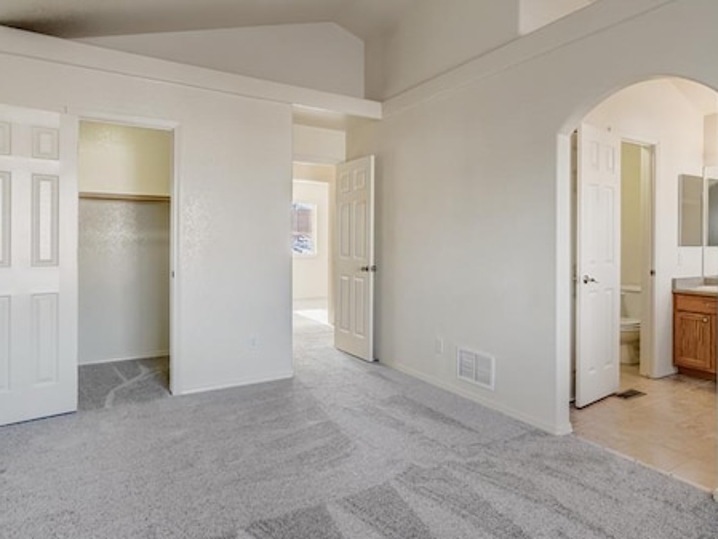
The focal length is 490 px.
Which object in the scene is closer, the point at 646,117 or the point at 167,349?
the point at 646,117

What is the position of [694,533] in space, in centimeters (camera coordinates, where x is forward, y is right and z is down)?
(201, 145, 113)

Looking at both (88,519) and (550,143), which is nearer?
(88,519)

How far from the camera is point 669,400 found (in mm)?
3726

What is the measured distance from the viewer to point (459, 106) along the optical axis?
3900 mm

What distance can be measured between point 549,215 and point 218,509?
2.53m

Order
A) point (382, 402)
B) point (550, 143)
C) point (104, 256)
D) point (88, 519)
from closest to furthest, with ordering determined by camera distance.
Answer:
point (88, 519), point (550, 143), point (382, 402), point (104, 256)

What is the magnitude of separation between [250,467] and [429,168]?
109 inches

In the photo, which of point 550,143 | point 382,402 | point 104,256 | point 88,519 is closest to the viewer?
point 88,519

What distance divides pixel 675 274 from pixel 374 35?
3860 mm

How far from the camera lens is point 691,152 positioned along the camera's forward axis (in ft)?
14.7

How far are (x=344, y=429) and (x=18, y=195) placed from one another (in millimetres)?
2685

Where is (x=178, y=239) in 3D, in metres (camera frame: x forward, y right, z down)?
(4.12, -1.45, -0.25)

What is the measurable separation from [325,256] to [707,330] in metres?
6.70

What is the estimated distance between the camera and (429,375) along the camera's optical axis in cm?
436

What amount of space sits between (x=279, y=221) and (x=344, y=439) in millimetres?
2132

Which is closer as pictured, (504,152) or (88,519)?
(88,519)

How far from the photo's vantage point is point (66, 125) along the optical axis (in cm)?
362

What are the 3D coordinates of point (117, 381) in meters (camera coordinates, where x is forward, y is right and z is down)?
(4.53, -2.08, 0.97)

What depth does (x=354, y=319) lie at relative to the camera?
17.6 ft

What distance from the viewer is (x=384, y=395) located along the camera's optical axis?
157 inches

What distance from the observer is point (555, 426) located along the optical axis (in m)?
3.14

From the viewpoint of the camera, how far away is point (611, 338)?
3858mm
